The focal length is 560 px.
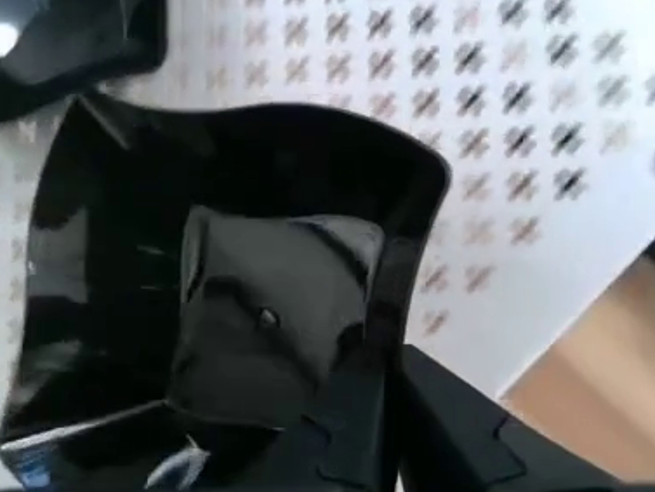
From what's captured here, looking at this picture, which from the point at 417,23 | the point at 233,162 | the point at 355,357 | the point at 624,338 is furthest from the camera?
the point at 624,338

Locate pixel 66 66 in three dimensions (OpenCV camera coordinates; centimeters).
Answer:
(-6.7, -4.6, 14.8)

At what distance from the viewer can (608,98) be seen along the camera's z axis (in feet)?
0.45

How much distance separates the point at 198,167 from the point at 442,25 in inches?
2.90

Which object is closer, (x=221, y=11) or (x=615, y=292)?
(x=221, y=11)

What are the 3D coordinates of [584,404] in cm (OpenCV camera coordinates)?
(12.7, 7.8, 26.9)

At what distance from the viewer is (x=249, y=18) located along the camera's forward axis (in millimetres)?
156

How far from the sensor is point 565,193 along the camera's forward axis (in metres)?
0.14

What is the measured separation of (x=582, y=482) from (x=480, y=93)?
0.11 metres

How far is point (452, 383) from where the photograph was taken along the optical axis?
0.276 ft

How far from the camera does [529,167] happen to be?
137 millimetres

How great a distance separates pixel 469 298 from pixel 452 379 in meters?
0.05

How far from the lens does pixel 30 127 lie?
16.3 cm

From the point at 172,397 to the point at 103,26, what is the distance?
9.6cm

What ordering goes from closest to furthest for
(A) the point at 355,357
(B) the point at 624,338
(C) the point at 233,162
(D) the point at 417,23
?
(A) the point at 355,357
(C) the point at 233,162
(D) the point at 417,23
(B) the point at 624,338

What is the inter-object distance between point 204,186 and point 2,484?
0.11 meters

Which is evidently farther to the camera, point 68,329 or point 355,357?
point 68,329

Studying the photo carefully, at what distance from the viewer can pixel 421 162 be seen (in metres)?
0.11

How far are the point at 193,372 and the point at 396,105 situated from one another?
0.08 m

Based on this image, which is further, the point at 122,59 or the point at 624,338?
the point at 624,338

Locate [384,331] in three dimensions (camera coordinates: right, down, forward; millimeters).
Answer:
(12, 17, 112)

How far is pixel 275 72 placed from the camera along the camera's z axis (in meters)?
0.15

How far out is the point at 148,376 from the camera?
129 mm
